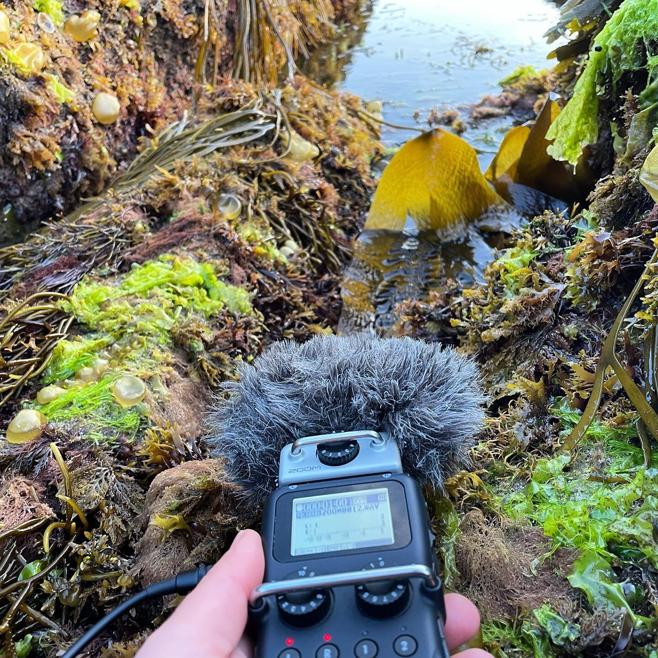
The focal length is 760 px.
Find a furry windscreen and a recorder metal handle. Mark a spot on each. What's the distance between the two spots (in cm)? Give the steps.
Furry windscreen: at (348, 402), depth ≈ 32.7 cm
Recorder metal handle: at (343, 580), depth ≈ 28.4 cm
Offset across the image ≈ 6.2 cm
Depth offset = 32.7 − 28.4 = 4.3 cm
Total distance = √(offset across the image² + depth offset²) = √(6.2² + 4.3²) = 7.5 cm
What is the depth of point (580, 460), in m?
0.347
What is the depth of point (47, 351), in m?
0.483
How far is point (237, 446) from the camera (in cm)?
32.8
